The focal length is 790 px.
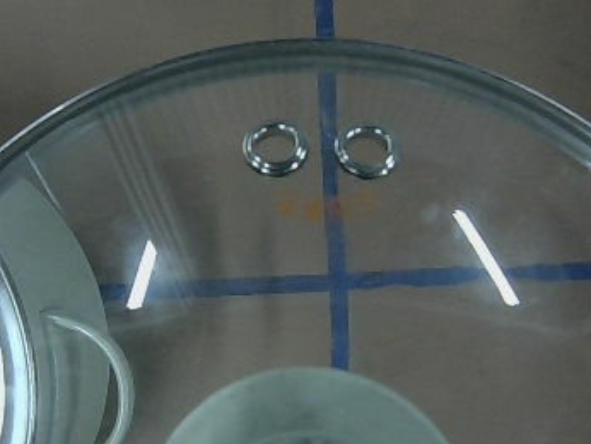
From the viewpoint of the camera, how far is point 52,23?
454 millimetres

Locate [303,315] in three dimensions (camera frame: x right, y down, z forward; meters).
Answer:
(0.004, 0.053, 0.447)

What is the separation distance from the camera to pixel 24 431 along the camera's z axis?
12.58 inches

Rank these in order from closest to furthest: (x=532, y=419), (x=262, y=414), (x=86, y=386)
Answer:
1. (x=262, y=414)
2. (x=86, y=386)
3. (x=532, y=419)

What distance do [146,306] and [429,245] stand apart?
0.161 metres

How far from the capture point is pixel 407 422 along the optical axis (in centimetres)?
16.9

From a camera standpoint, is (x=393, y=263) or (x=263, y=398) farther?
(x=393, y=263)

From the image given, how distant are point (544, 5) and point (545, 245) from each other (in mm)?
131

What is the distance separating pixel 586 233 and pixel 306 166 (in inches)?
6.02

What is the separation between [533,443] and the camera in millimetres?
437

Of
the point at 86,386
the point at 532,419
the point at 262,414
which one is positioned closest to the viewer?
the point at 262,414

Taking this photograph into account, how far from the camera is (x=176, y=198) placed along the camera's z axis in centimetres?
43.4

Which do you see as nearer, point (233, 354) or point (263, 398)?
point (263, 398)

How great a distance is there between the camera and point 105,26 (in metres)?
0.454

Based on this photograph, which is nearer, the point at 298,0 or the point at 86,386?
the point at 86,386

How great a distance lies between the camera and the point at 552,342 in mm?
437

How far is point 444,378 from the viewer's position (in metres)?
0.442

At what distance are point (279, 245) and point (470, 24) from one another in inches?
6.31

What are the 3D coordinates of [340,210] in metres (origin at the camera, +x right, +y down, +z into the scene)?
(0.025, -0.006, 0.442)

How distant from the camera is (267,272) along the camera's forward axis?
447 millimetres

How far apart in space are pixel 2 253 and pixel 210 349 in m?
0.157

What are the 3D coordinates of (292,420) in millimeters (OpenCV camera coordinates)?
(-1, 42, 168)

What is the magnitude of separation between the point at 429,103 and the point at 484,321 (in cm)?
23.4
